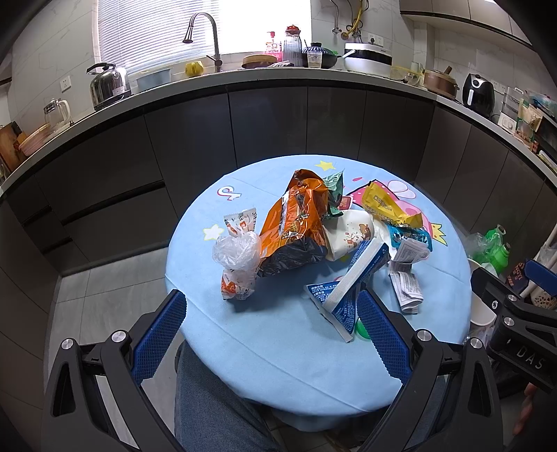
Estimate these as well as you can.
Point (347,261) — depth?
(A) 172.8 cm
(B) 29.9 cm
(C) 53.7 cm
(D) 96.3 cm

(B)

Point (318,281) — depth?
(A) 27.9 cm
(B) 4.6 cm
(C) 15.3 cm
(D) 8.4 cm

(A)

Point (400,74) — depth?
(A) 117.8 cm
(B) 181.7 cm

(A)

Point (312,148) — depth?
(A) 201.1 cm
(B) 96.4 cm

(B)

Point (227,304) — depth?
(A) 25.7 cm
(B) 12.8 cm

(A)

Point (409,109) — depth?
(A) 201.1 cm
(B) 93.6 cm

(B)

